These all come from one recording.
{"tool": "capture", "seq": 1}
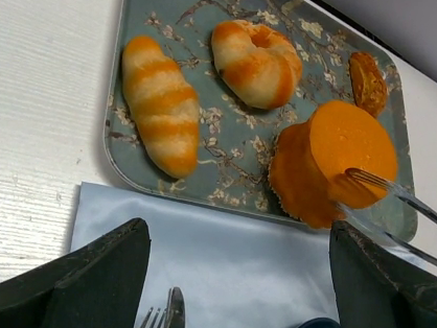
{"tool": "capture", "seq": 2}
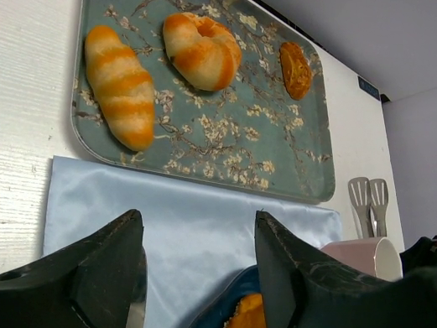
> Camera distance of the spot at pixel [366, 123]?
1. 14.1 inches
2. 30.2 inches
2
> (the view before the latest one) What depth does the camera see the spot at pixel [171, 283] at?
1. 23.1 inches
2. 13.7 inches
2
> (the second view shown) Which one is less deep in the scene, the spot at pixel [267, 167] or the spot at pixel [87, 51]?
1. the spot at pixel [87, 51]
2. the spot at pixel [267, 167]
1
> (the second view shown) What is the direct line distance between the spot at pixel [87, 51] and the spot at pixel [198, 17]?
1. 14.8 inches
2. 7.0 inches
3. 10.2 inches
2
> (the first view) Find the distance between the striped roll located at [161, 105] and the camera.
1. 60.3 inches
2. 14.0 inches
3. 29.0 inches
2
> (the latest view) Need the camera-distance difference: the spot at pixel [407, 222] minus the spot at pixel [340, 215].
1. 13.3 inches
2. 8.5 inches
2
